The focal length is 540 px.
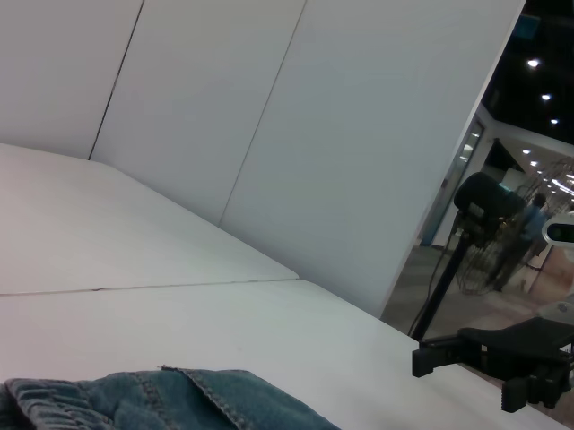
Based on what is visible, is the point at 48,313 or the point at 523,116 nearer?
the point at 48,313

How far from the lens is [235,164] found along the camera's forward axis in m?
1.110

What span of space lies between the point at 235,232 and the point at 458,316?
3110 mm

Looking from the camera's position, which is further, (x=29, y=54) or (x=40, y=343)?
(x=29, y=54)

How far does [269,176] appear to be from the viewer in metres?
1.075

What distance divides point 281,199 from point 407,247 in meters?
0.261

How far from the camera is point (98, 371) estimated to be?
0.442 meters

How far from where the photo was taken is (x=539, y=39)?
4.640m

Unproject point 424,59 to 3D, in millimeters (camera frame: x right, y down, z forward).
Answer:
(247, -274, 948)

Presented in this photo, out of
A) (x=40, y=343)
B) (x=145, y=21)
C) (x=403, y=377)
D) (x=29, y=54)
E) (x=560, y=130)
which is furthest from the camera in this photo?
(x=560, y=130)

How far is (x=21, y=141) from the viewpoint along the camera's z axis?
1.087 metres

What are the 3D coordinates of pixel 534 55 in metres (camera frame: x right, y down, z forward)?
(2.156, -1.392, 4.691)

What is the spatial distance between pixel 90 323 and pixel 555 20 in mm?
5048

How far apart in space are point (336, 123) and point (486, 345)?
592mm

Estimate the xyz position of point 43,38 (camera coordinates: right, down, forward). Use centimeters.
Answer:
(-44.3, -33.7, 103.0)

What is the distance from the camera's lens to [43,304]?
1.688 feet

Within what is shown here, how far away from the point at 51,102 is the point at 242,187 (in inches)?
16.47

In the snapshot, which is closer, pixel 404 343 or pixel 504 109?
pixel 404 343

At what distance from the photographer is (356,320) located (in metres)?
0.870

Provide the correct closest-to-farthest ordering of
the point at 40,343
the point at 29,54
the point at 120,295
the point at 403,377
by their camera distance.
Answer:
the point at 40,343
the point at 120,295
the point at 403,377
the point at 29,54

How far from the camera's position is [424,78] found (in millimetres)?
948

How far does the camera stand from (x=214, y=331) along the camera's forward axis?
608mm

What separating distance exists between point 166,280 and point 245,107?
0.506 m
